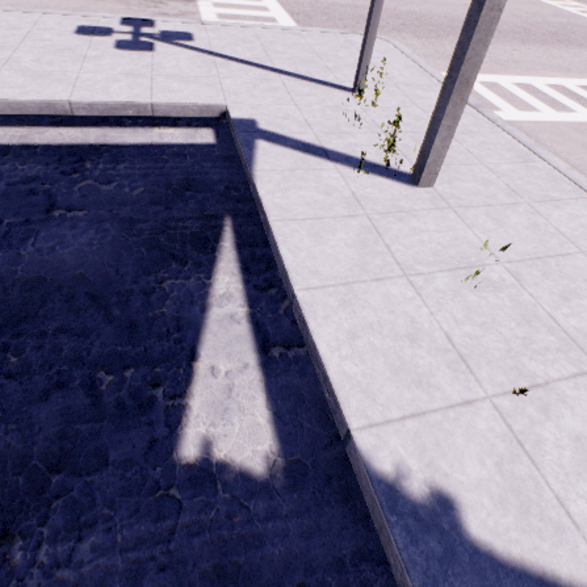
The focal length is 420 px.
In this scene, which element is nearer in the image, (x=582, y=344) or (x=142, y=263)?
(x=582, y=344)

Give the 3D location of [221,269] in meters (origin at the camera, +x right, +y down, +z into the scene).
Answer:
(-0.91, -0.32, 5.29)

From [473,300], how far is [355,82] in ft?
18.5

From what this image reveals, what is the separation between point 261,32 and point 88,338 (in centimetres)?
948

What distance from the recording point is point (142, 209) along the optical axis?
19.0 ft

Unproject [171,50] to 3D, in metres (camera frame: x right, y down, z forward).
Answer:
(-2.64, -5.27, 8.59)

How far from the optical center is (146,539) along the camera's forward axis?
3.46m

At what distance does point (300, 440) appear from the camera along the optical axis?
13.4ft

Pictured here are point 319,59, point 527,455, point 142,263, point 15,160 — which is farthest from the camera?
point 319,59

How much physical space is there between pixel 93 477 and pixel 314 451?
190cm

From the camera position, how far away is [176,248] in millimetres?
5413

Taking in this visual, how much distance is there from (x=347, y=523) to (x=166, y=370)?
2170 millimetres

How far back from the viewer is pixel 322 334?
12.6 feet

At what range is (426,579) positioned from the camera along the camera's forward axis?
2687 mm

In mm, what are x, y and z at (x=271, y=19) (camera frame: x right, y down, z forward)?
(-708, -8645, 12401)

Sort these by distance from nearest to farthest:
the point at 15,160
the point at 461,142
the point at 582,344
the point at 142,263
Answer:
the point at 582,344, the point at 142,263, the point at 15,160, the point at 461,142

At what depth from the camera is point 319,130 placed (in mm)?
6702

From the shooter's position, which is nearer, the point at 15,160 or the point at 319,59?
the point at 15,160

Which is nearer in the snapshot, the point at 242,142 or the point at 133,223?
the point at 133,223

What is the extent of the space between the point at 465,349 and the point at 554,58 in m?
14.0

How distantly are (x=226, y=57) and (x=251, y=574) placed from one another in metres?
9.08

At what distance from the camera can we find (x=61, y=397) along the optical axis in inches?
159

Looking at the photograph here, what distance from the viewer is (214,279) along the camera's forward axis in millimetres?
5183
